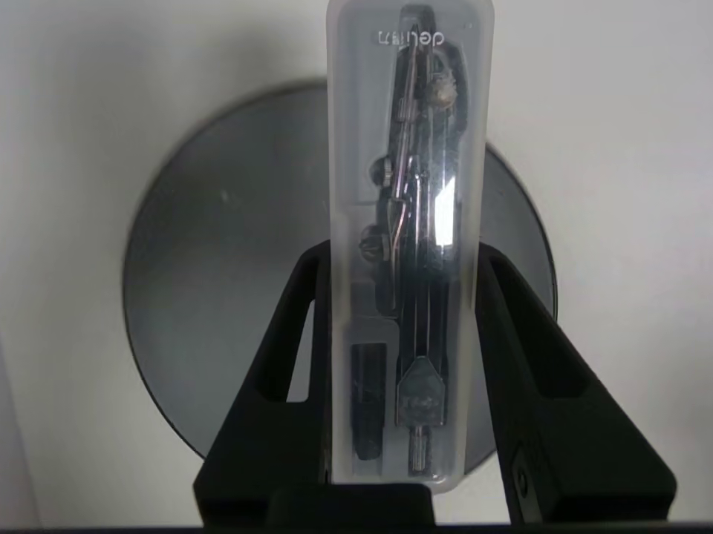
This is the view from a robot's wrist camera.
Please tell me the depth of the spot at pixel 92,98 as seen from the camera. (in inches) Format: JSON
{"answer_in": 10.7}
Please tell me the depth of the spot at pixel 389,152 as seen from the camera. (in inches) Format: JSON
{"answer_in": 4.4}
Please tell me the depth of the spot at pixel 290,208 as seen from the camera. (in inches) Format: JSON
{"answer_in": 10.0}
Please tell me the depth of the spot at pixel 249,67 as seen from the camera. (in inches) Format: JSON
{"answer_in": 10.1}
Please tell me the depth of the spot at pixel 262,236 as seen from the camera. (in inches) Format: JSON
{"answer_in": 10.2}
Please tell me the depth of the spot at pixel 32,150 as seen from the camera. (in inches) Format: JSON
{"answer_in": 11.0}
